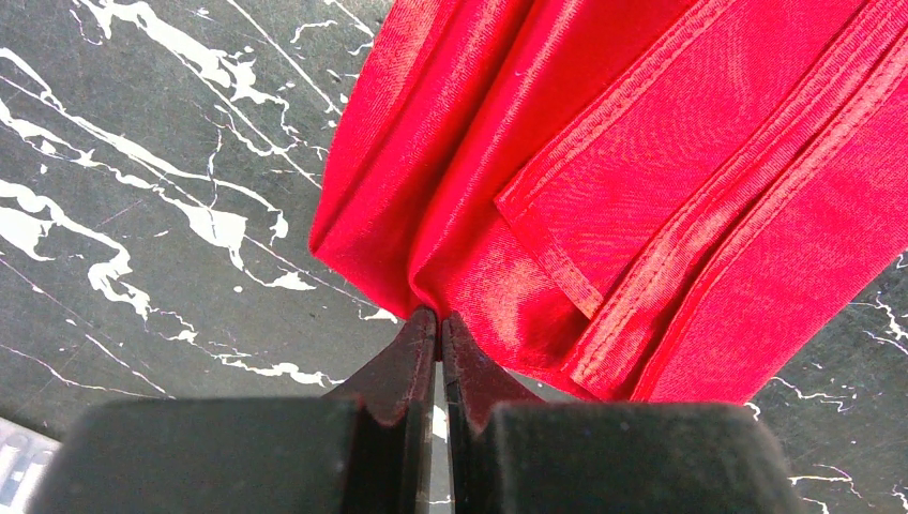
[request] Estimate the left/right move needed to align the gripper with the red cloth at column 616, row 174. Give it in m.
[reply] 0.054m to the right.
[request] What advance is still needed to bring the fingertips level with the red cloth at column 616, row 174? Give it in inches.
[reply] Roughly 1.1in.
